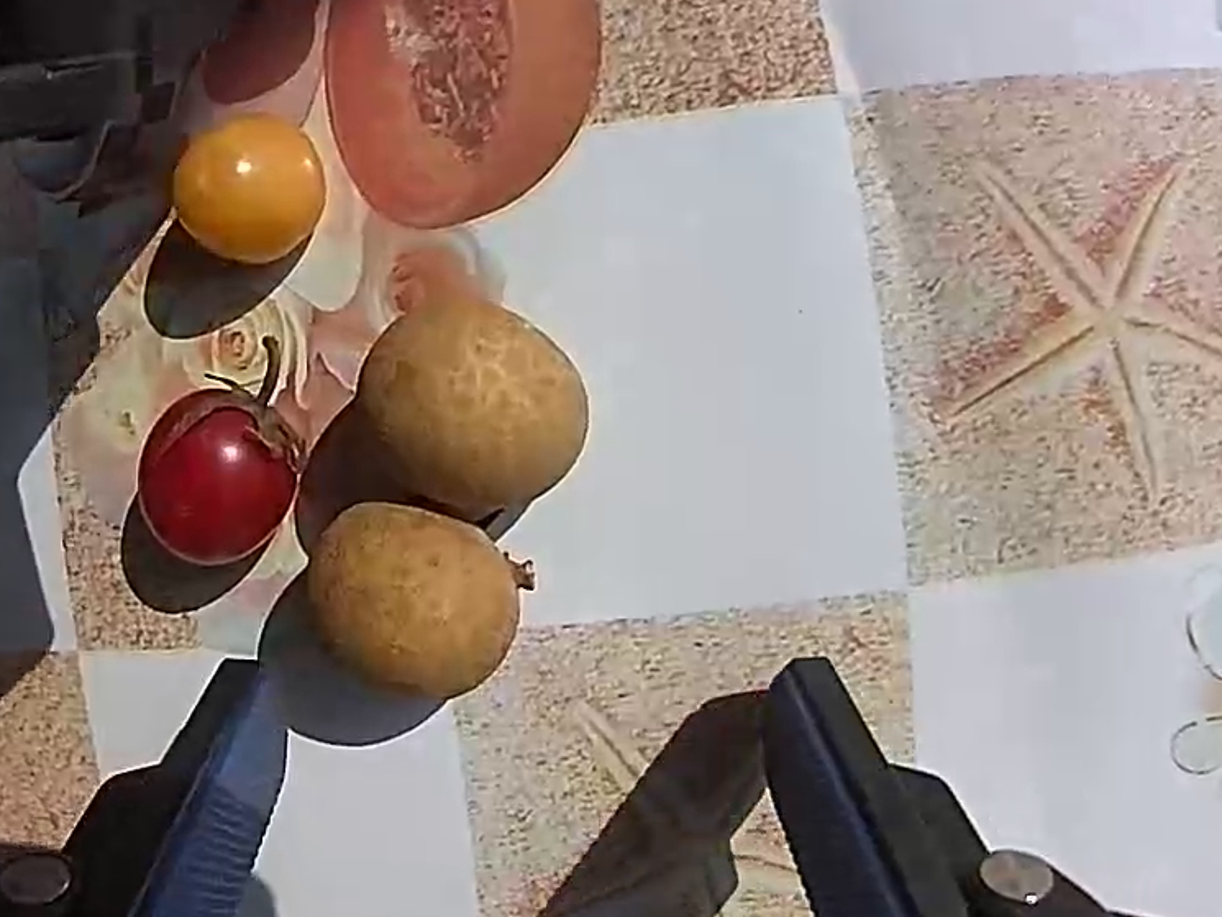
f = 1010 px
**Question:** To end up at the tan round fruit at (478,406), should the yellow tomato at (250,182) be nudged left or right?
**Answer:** right

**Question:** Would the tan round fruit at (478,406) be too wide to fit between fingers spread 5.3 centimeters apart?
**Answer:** no

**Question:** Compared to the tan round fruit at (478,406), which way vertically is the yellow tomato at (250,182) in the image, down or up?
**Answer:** up

